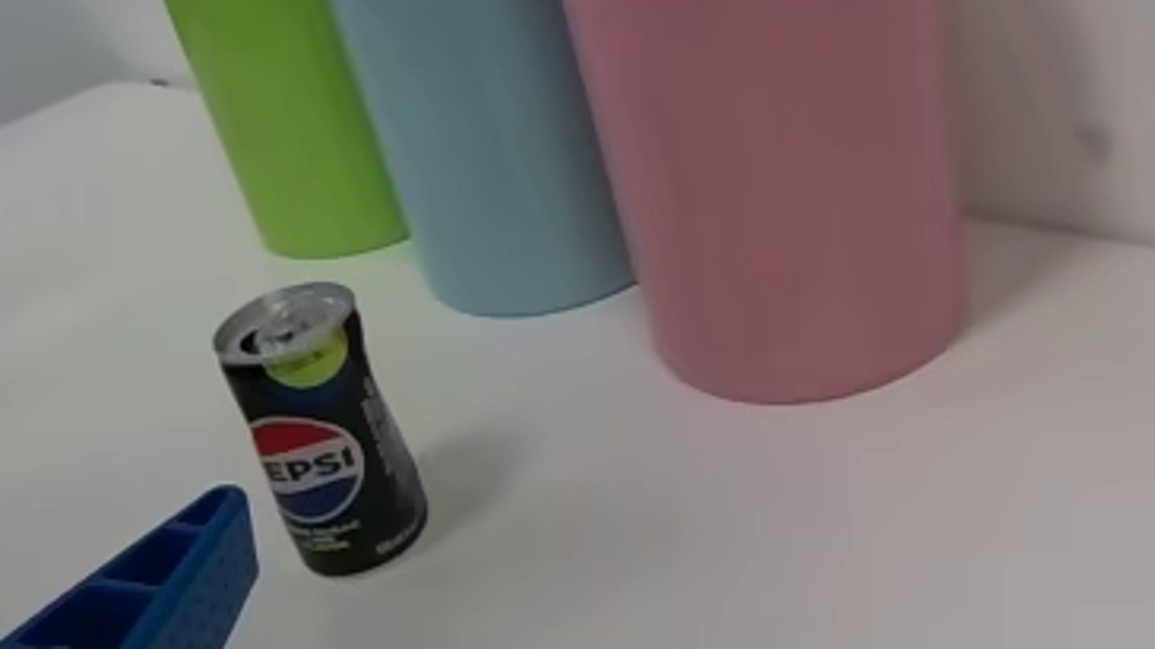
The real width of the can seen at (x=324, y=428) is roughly 4.9 centimetres.
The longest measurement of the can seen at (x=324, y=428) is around 11.3 centimetres.
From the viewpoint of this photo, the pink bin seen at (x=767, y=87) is 46.3 centimetres away.
